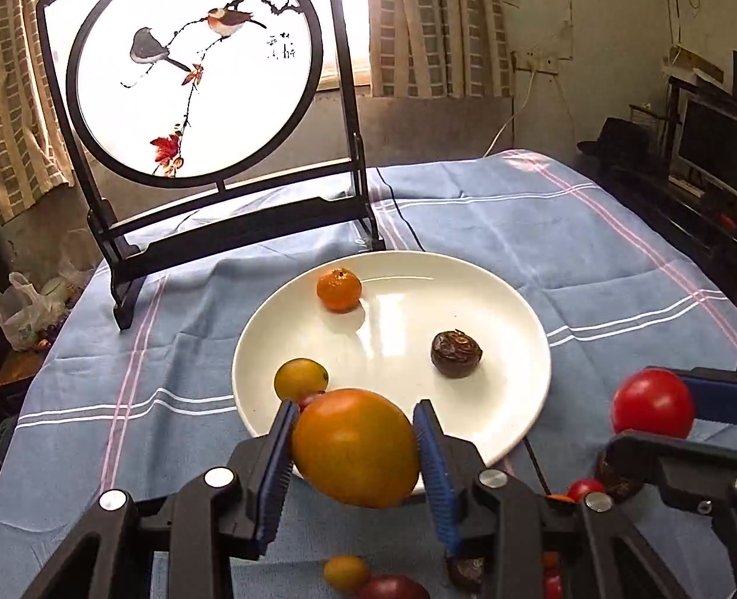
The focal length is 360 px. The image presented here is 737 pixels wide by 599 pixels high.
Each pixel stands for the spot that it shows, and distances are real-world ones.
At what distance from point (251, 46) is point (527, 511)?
444 millimetres

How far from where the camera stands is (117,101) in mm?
284

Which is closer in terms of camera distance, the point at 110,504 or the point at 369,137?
the point at 110,504

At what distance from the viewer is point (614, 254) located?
0.401 meters

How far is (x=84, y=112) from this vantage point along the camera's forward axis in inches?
10.66

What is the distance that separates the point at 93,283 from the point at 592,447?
67.1 cm

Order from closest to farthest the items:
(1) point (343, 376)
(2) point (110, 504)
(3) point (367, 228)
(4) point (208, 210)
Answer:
(2) point (110, 504) < (1) point (343, 376) < (3) point (367, 228) < (4) point (208, 210)

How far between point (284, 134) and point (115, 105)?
0.209 meters

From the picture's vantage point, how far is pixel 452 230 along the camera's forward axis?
1.555 feet

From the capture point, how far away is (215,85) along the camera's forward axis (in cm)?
32.6

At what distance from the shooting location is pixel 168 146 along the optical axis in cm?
34.4

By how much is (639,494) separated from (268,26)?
1.823ft

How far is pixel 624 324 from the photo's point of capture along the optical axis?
31.2 centimetres

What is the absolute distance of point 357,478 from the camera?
0.283 feet

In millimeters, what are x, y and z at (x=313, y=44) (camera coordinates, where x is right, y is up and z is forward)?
(-59, 292, 335)

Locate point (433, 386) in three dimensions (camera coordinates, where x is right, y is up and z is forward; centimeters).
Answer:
(5.2, -6.8, 27.7)

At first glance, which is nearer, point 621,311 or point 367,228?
point 621,311
